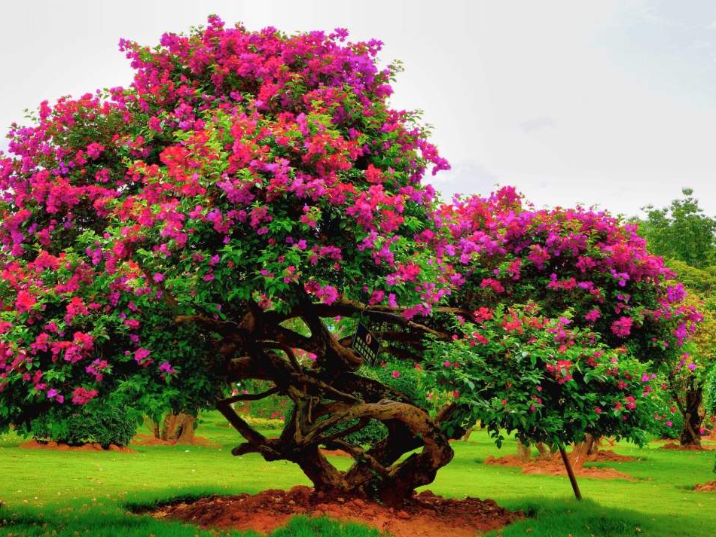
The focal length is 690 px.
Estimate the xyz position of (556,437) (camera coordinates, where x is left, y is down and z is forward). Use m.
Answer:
(-2.66, 2.28, 9.44)

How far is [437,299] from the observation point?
9036 millimetres

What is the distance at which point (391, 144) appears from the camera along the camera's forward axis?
9.78m

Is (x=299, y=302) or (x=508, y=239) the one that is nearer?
(x=299, y=302)

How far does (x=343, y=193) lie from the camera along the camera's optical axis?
305 inches

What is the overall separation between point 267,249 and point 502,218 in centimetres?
587

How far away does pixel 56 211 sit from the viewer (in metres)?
9.64

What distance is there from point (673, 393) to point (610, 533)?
2467cm

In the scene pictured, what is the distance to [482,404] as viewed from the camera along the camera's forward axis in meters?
8.99

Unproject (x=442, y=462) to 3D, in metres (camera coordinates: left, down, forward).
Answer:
(-1.39, 3.20, 11.51)

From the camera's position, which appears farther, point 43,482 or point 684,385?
point 684,385

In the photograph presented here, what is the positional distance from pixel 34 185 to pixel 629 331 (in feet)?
32.4

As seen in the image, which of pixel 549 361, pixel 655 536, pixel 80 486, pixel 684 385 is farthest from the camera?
pixel 684 385

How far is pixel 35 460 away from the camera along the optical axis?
65.7 feet

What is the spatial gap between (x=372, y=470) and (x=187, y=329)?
4.63 meters

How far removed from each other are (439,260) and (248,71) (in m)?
3.91

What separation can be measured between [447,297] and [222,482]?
9.24 m

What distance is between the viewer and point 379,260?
796cm

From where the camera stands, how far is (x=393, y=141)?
9.77m

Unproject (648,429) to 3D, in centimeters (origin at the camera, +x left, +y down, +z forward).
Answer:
(-412, 229, 1005)

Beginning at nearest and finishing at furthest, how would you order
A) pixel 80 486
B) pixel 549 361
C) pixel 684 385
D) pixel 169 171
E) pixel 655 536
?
pixel 169 171 < pixel 549 361 < pixel 655 536 < pixel 80 486 < pixel 684 385

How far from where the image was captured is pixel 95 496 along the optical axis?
45.9 feet
